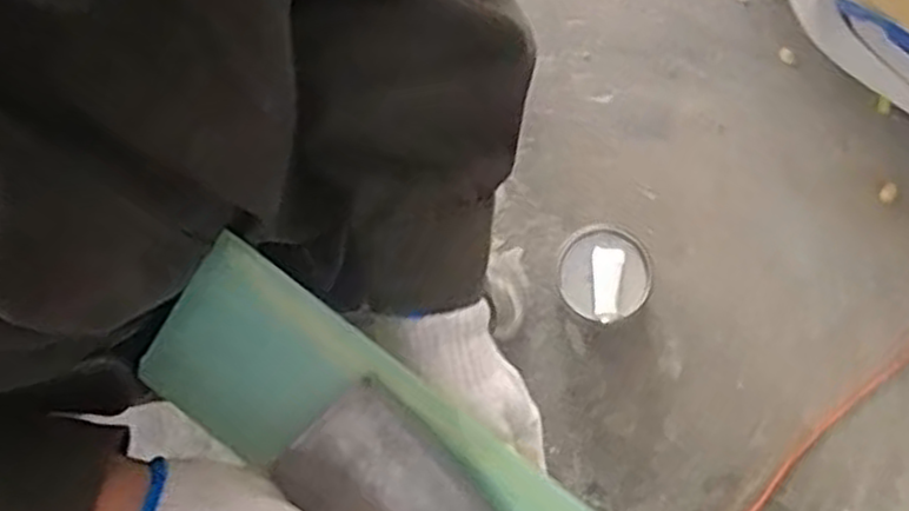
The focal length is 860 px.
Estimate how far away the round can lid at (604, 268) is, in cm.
133.4
